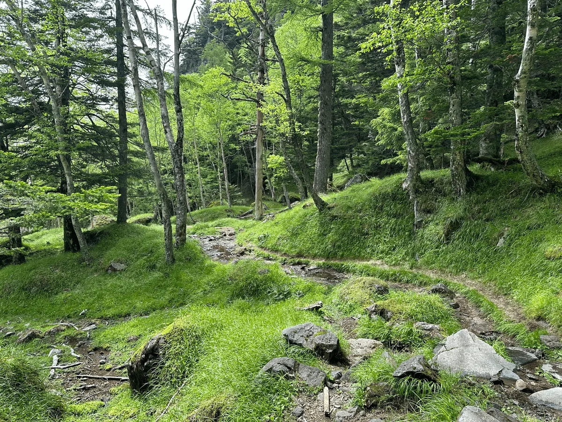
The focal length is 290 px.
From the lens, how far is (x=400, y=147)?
44.8 feet

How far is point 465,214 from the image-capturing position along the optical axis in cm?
860

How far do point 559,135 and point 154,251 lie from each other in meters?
18.1

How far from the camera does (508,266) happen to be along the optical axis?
6.84 m

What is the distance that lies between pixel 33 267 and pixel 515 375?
16.3 metres

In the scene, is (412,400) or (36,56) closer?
(412,400)

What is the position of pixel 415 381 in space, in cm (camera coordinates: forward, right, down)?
(360, 168, 213)

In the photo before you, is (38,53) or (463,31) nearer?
(463,31)

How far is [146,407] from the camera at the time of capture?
15.3ft

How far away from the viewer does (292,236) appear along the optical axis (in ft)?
42.5

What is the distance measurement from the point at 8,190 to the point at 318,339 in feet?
26.2

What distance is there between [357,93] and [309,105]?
10.7 ft

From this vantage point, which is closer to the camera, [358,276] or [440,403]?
[440,403]

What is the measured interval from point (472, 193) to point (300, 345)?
24.7 feet

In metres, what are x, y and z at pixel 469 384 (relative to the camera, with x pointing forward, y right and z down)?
(3.68, 2.41, 2.21)

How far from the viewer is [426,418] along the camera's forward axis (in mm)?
3154

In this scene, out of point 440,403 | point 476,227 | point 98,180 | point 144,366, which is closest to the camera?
point 440,403

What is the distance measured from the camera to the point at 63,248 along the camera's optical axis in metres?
14.7

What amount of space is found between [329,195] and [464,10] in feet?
27.7

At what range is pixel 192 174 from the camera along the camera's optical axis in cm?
3156

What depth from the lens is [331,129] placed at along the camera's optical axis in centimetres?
1501

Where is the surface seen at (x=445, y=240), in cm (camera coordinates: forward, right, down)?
(858, 491, 87)

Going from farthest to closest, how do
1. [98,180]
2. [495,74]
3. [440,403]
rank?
[98,180], [495,74], [440,403]
